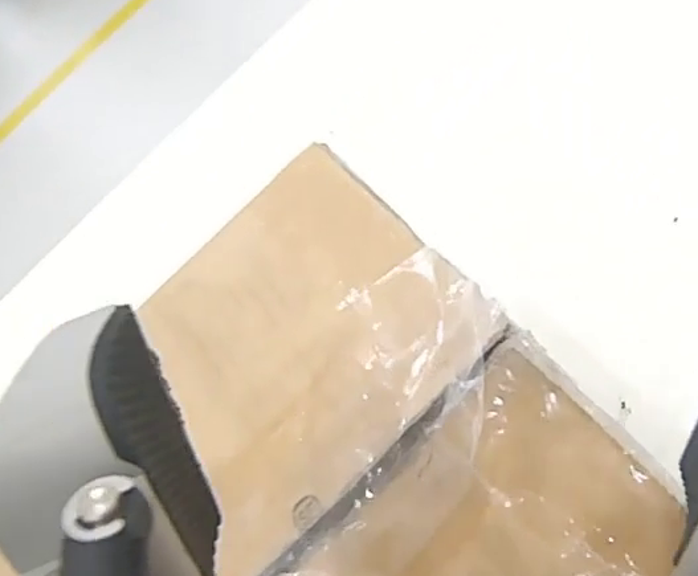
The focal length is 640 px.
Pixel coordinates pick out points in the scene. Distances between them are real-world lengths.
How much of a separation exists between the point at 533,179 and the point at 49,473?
13.88 inches

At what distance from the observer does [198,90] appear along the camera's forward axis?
5.928ft

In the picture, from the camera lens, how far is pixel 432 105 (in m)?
0.46

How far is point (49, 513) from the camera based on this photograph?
0.303 ft

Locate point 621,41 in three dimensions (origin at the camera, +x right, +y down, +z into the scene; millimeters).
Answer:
(180, -164, 412)

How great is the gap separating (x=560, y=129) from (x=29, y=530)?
1.261 ft

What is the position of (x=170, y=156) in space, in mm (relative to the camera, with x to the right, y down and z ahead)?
(-153, -112, 578)

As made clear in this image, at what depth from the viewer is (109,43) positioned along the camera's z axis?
2149 mm

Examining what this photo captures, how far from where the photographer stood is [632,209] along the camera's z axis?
13.88 inches

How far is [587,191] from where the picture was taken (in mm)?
372

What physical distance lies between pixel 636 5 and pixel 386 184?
0.21 m

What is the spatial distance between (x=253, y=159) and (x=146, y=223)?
10.6 centimetres

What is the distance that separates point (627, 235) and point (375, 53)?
0.27 metres

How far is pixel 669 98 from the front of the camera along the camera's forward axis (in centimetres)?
37.5

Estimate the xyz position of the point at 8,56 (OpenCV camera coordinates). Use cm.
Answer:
(-120.5, -81.9, 243.7)

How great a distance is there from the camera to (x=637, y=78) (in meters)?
0.39

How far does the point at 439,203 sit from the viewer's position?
0.42m
